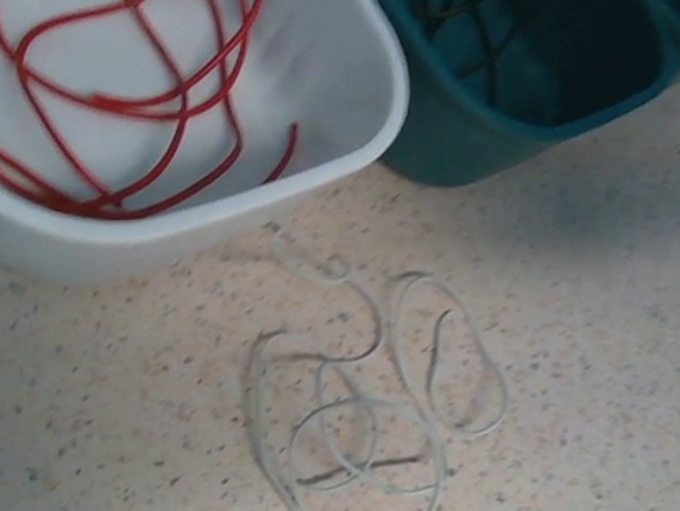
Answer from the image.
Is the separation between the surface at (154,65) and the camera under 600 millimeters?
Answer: yes
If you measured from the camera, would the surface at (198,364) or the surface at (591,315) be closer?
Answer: the surface at (198,364)
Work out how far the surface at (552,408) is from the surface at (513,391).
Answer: 21 millimeters
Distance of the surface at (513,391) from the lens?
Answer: 290 millimeters
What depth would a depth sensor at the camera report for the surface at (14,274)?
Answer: 211 millimeters
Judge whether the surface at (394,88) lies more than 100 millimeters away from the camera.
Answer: yes
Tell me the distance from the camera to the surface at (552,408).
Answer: 297 millimeters
